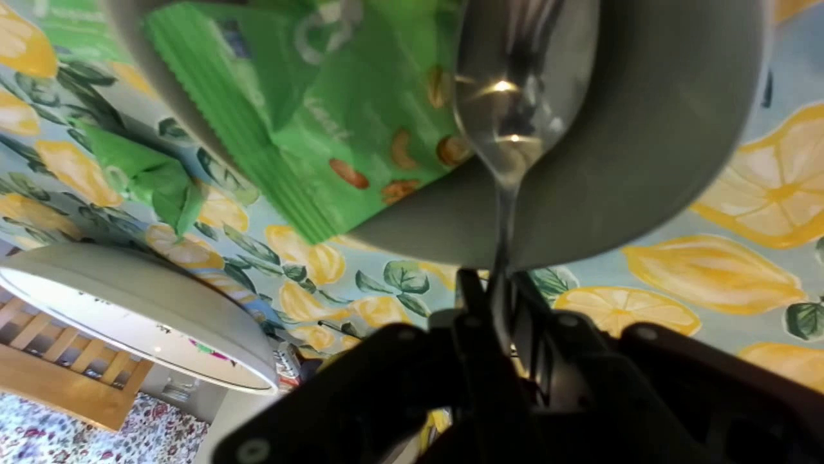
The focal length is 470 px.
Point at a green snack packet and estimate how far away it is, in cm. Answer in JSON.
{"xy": [144, 173], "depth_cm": 28.2}
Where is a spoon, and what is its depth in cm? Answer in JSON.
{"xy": [528, 40], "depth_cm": 12.1}
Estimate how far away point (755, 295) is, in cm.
23.7
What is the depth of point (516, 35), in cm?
12.1
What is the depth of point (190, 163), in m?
0.307
